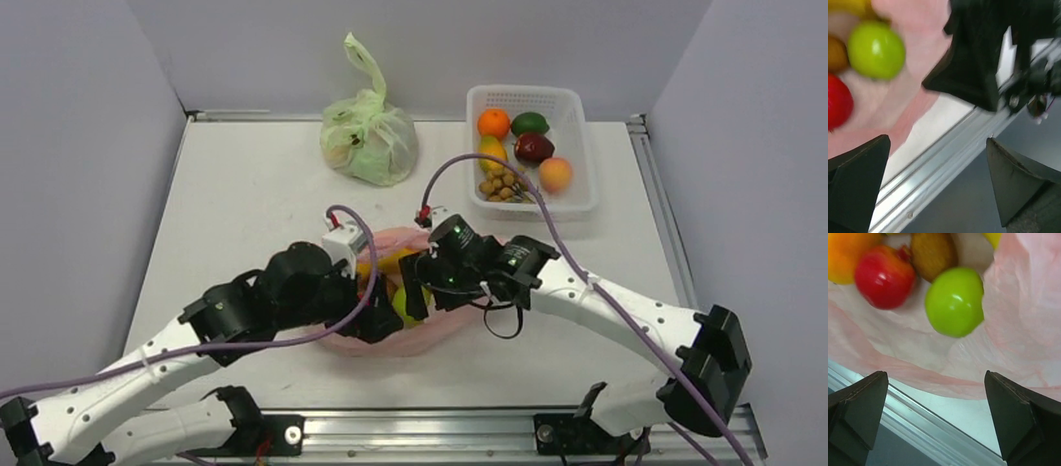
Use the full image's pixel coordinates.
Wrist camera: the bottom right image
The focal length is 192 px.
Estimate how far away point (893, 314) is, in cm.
30.0
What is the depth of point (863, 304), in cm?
31.2
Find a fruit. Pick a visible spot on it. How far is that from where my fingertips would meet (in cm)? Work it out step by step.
Where the fingertips would meet: pixel (932, 372), depth ≈ 14.9 cm
Fruit: pixel (954, 301), depth ≈ 19.3 cm
Ahead = object depth - fingertip depth = 19.3 - 14.9 = 4.4 cm
Right of the fingertips ≈ 2.1 cm
Down from the fingertips ≈ -6.7 cm
Straight-line distance = sqrt(ahead^2 + right^2 + down^2) = sqrt(4.4^2 + 2.1^2 + (-6.7)^2) = 8.3 cm
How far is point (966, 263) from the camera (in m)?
0.24
